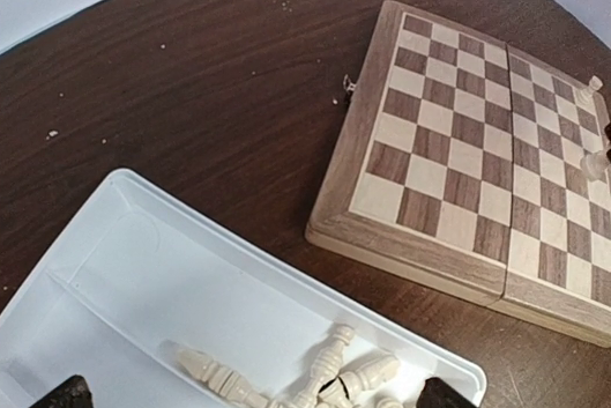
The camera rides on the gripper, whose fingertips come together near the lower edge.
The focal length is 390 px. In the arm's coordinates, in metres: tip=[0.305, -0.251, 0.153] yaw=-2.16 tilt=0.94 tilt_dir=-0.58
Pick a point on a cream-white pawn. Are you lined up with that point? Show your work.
Cream-white pawn: pixel (220, 377)
Going straight down, the gripper lands at: (258, 405)
Offset right in the image: about -0.022 m
Offset up in the image: about 0.017 m
Image right, in the arm's axes = (cos(yaw), sin(yaw)) = (cos(-2.16), sin(-2.16)) = (-0.556, -0.831)
Image up, in the arm's axes = (-sin(yaw), cos(yaw)) = (0.831, -0.556)
Move = offset right * image right + offset up * image up = -0.022 * (-0.556, -0.831) + 0.017 * (0.831, -0.556) = (0.026, 0.009) m
New position = tip + move = (0.305, -0.251) + (0.026, 0.009) = (0.331, -0.242) m
Distance to move = sqrt(0.026^2 + 0.009^2) = 0.028 m
Lined up (within 0.02 m)? 0.028 >= 0.02, so no
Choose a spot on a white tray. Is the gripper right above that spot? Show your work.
White tray: pixel (142, 277)
Going straight down, the gripper lands at: (258, 405)
Offset right in the image: about -0.078 m
Offset up in the image: about 0.081 m
Image right, in the arm's axes = (cos(yaw), sin(yaw)) = (cos(-2.16), sin(-2.16)) = (-0.556, -0.831)
Image up, in the arm's axes = (-sin(yaw), cos(yaw)) = (0.831, -0.556)
Move = offset right * image right + offset up * image up = -0.078 * (-0.556, -0.831) + 0.081 * (0.831, -0.556) = (0.111, 0.020) m
New position = tip + move = (0.305, -0.251) + (0.111, 0.020) = (0.416, -0.231) m
Distance to move = sqrt(0.111^2 + 0.020^2) = 0.113 m
Lined up (within 0.02 m)? 0.113 >= 0.02, so no
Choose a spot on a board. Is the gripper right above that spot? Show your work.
Board: pixel (455, 188)
Going straight down, the gripper lands at: (258, 405)
Offset right in the image: about 0.144 m
Offset up in the image: about 0.138 m
Image right, in the arm's axes = (cos(yaw), sin(yaw)) = (cos(-2.16), sin(-2.16)) = (-0.556, -0.831)
Image up, in the arm's axes = (-sin(yaw), cos(yaw)) = (0.831, -0.556)
Move = offset right * image right + offset up * image up = 0.144 * (-0.556, -0.831) + 0.138 * (0.831, -0.556) = (0.035, -0.196) m
New position = tip + move = (0.305, -0.251) + (0.035, -0.196) = (0.340, -0.447) m
Distance to move = sqrt(0.035^2 + (-0.196)^2) = 0.199 m
Lined up (within 0.02 m)? 0.199 >= 0.02, so no
